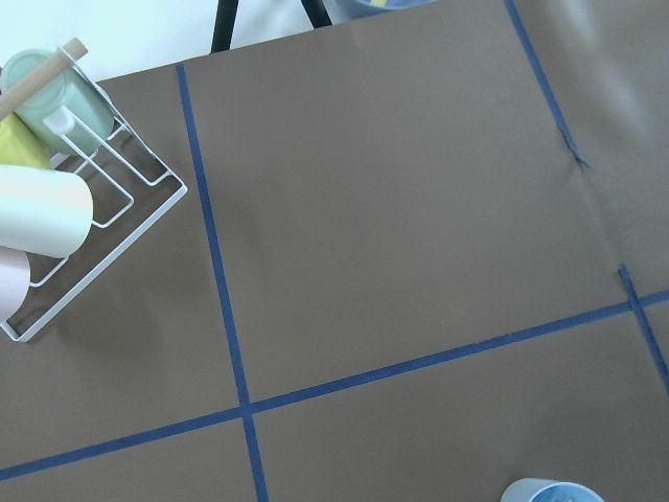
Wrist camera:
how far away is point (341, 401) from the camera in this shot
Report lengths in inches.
The camera is 18.4 in from point (341, 401).
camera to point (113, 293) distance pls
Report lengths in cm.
49.8 cm, roughly.
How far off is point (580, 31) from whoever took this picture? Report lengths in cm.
I'd say 56.7 cm.
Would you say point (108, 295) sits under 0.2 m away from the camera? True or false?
false
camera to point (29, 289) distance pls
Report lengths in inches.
19.6 in or so.
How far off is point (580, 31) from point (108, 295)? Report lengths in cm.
Roughly 60.5 cm in a straight line.
